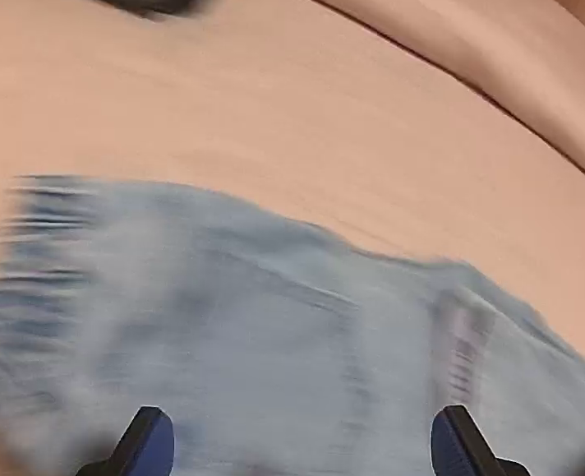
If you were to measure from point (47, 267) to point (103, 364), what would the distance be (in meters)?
0.05

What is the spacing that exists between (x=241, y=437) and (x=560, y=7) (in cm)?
127.8

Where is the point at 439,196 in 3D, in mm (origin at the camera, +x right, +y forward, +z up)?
(121, 414, 35)

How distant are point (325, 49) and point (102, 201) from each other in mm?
317

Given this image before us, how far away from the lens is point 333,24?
537 mm

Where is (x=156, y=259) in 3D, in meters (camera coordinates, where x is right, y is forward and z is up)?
(-0.065, 0.239, -0.010)

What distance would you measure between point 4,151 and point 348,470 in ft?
0.79

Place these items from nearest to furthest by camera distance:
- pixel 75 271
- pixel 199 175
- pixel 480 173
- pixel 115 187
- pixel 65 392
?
pixel 65 392 → pixel 75 271 → pixel 115 187 → pixel 199 175 → pixel 480 173

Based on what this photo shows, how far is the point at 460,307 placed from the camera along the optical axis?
1.090ft

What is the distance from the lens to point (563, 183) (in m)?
0.60

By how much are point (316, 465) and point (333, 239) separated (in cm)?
14.2

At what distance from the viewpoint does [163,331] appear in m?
0.22

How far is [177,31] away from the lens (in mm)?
387

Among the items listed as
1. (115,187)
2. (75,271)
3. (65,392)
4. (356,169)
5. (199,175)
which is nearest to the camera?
(65,392)

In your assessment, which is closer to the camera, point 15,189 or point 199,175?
point 15,189

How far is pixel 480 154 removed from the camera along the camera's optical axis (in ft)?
1.67

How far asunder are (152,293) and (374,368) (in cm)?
12.1

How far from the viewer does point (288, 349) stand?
24.6cm

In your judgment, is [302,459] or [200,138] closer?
[302,459]

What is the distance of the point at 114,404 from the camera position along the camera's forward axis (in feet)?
0.63

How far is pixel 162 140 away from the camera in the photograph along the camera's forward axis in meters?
0.30

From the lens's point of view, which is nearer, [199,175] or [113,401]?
[113,401]

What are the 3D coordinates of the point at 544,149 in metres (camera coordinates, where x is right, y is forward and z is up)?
(0.342, 0.635, 0.127)
